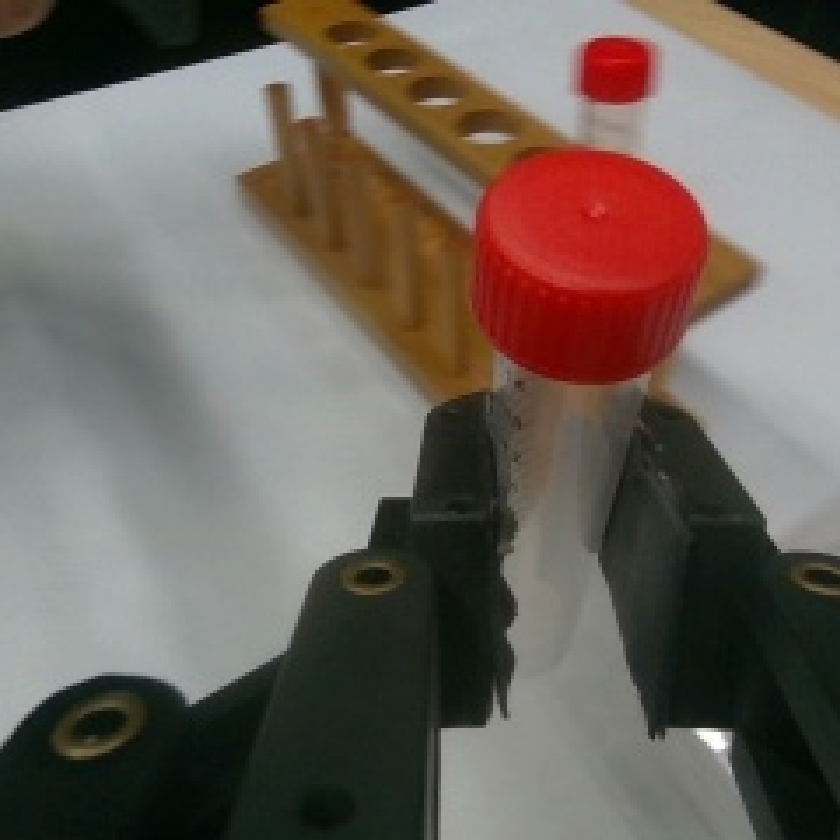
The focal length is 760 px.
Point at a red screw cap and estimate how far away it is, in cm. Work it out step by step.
Position in the image: (617, 78)
Edge pixels: (582, 70), (649, 70)
Size in the image = 649 - 582 = 67 px
True size: about 1.7 cm
Depth = focal length * true size / size in the image = 760 * 1.7 / 67 = 19.3 cm
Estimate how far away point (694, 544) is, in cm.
7.2
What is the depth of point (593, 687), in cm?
22.4
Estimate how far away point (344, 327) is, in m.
0.322
